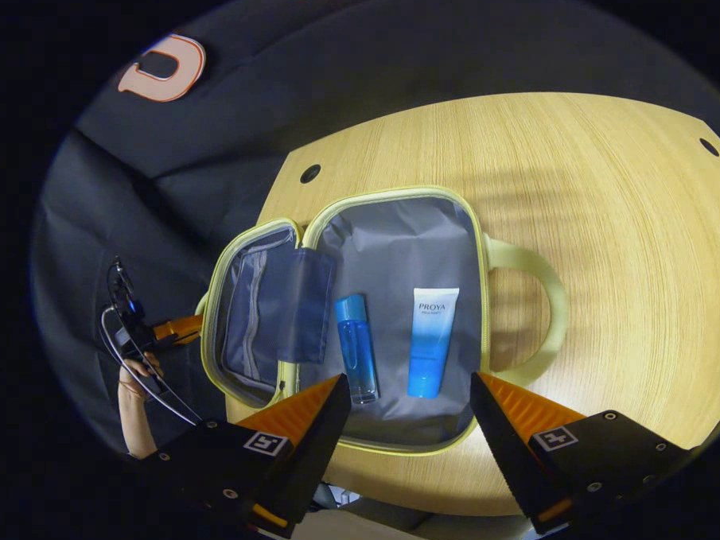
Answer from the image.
Prompt: Which lies at the greater depth: the point at x=326, y=189 or the point at x=505, y=235?
Response: the point at x=326, y=189

Prompt: When you look at this picture and think about how far things are from the camera, which would you say is nearer, the point at x=384, y=265 or the point at x=401, y=134?
Response: the point at x=384, y=265

Prompt: how far away is the point at x=472, y=135 from the camera in this shot
[cm]
Response: about 32.2 centimetres

